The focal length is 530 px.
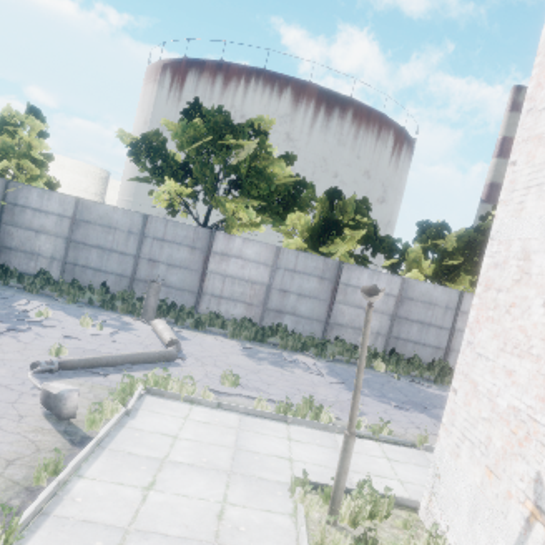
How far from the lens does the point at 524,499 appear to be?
17.2ft

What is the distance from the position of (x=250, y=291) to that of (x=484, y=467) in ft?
59.1

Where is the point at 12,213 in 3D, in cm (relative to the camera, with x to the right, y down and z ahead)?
(-1074, -240, 2377)

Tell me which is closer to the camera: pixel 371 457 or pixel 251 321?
pixel 371 457

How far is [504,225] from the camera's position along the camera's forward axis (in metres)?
7.39

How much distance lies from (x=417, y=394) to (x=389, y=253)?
12286mm

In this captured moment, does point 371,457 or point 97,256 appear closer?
point 371,457

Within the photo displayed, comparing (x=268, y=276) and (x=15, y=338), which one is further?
(x=268, y=276)

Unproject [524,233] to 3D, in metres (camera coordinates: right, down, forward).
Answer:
(3.34, -0.51, 6.71)

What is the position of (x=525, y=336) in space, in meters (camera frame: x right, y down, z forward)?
(3.04, 0.77, 6.02)

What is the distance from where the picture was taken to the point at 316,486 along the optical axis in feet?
26.5

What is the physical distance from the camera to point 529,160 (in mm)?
7088

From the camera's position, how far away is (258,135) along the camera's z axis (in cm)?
2608

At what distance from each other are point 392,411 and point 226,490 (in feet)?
25.1

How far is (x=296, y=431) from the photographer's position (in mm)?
10766

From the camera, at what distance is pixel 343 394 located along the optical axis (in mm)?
14746

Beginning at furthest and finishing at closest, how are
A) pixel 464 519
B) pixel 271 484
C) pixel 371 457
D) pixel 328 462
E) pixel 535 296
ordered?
1. pixel 371 457
2. pixel 328 462
3. pixel 271 484
4. pixel 464 519
5. pixel 535 296

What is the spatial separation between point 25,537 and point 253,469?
3603 millimetres

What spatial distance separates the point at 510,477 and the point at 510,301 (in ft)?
7.26

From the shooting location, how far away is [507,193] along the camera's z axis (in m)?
7.54

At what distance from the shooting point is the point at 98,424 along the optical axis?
872cm

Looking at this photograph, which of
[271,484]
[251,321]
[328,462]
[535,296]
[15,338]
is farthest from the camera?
[251,321]

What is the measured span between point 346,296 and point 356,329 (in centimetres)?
161
